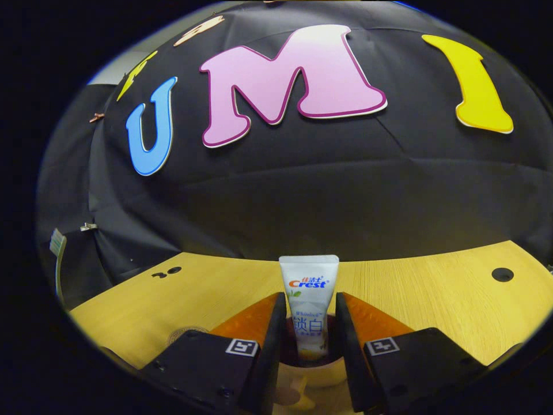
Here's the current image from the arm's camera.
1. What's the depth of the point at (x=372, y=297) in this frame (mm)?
237 millimeters
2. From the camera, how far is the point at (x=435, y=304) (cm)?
16 centimeters
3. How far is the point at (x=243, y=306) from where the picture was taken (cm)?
30 centimeters
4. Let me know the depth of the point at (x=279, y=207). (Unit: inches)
15 inches
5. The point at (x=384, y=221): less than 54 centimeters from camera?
yes
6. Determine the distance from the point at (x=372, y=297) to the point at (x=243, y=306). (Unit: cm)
23 centimeters
